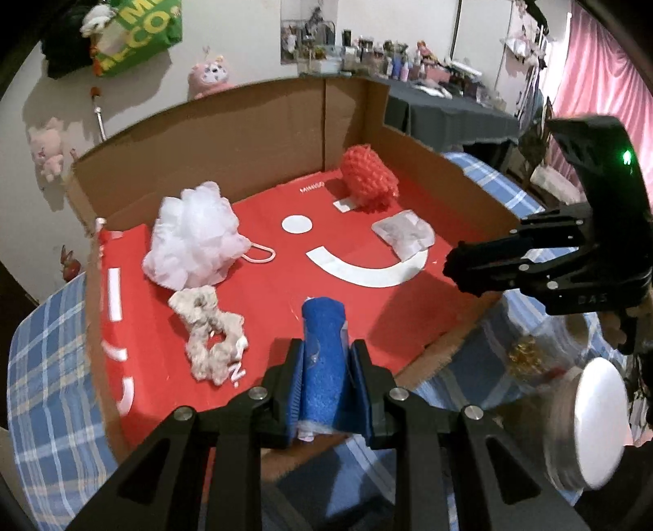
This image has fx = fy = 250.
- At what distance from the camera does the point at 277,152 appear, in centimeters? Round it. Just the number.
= 26
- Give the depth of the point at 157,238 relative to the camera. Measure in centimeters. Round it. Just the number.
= 17
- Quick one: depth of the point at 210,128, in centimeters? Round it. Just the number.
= 19
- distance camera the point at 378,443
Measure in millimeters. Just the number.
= 65
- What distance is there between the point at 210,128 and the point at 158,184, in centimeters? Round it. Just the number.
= 8
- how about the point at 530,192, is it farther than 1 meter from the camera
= yes
